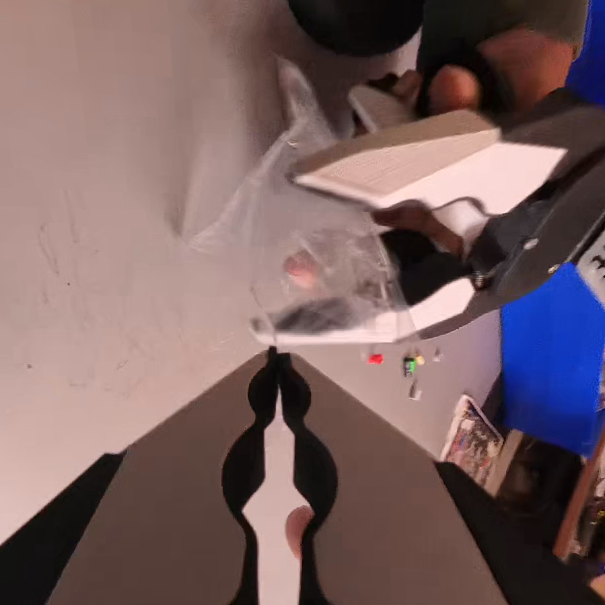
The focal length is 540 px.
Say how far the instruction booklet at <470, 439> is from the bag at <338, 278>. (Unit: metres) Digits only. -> 0.456
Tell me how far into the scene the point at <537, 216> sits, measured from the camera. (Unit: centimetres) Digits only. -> 22.1
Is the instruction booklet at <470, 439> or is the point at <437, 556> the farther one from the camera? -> instruction booklet at <470, 439>
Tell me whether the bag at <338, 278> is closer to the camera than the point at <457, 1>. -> Yes.
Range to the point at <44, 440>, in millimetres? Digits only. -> 185
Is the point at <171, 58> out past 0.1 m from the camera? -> Yes.
